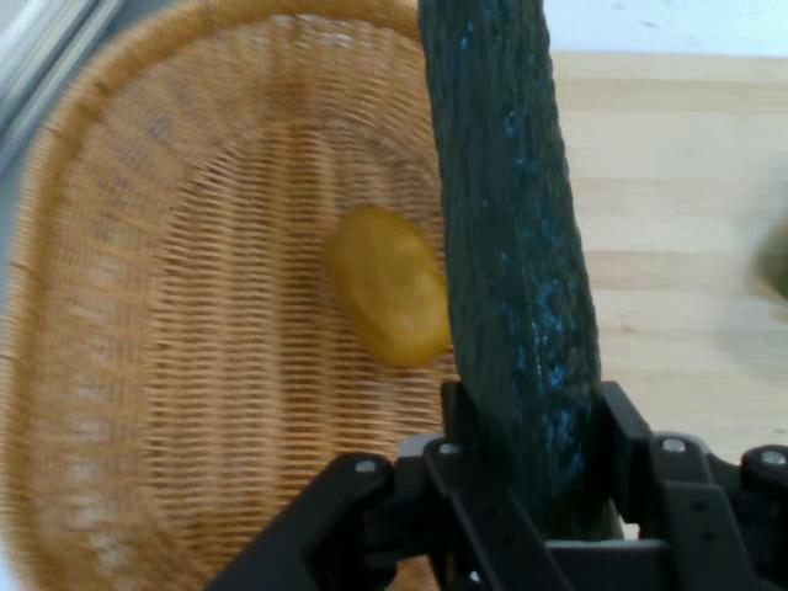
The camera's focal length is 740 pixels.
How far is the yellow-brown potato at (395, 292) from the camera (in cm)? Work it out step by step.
Physical size ≈ 8.3 cm
Edge pixels: (356, 211), (428, 361)
Size in the image = √((428 - 356)² + (361 - 211)²) = 166 px
Distance from the camera = focal length · physical size / size in the image = 740 · 8.3 / 166 = 37.0 cm
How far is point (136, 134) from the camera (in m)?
0.404
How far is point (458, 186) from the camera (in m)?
0.162
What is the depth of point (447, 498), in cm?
11.8
